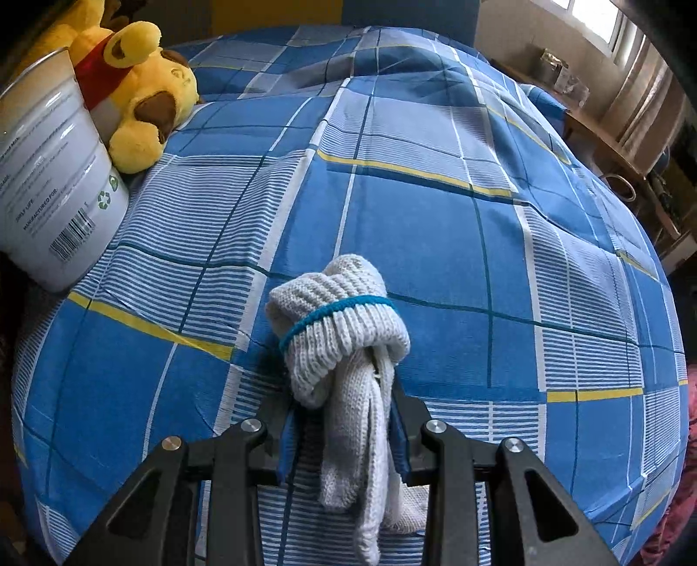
Point to the bedspread, then give the depth in mm.
Answer:
<435, 217>, 169 mm
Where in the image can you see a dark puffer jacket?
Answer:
Can't see any dark puffer jacket.
